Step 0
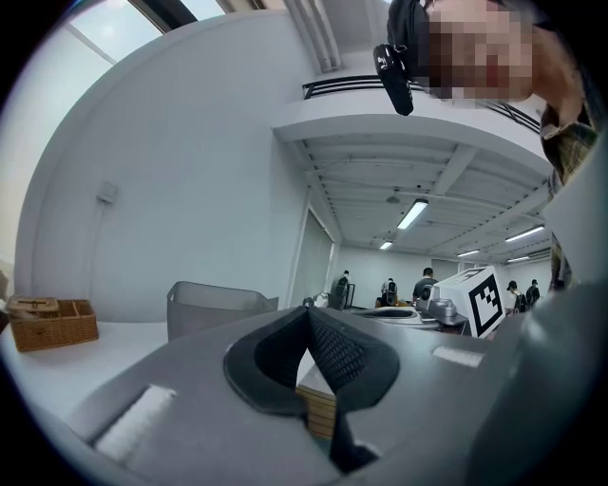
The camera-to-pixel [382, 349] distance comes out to 2.1 inches.
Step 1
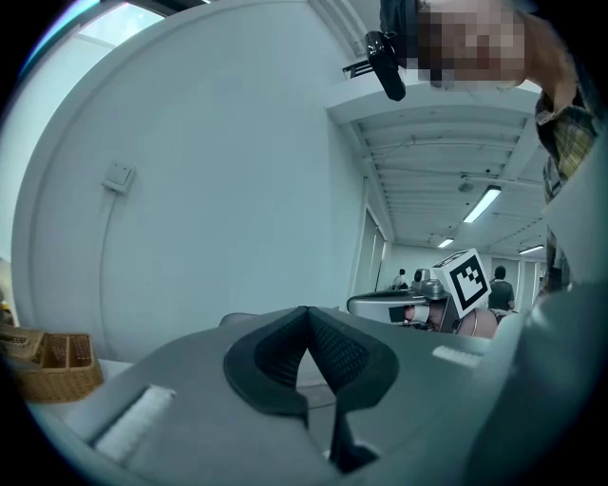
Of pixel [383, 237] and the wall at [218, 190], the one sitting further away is pixel [383, 237].
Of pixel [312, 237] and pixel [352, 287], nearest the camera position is pixel [312, 237].
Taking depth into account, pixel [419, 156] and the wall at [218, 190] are 83.4 inches apart.
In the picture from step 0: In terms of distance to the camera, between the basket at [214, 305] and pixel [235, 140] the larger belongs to pixel [235, 140].
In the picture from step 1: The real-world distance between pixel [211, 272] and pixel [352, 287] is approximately 61.4 inches.
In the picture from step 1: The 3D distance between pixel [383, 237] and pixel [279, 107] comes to 173.0 inches.
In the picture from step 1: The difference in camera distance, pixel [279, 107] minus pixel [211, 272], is 6.0 inches.
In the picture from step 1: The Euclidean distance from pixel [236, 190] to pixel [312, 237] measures 22.7 inches.
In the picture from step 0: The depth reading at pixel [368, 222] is 138.5 inches.
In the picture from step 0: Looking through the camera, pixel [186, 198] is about 25.2 inches away.
